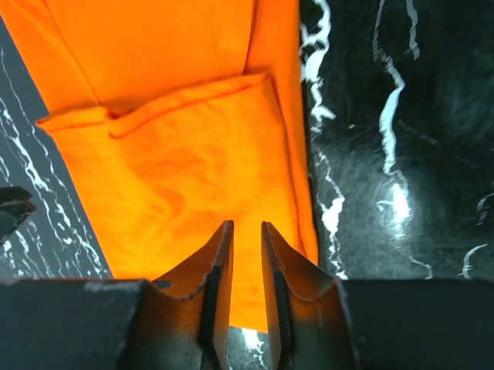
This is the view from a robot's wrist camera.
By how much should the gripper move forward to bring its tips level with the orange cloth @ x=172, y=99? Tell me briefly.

Roughly 8.3 centimeters.

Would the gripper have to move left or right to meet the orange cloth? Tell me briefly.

The orange cloth? left.

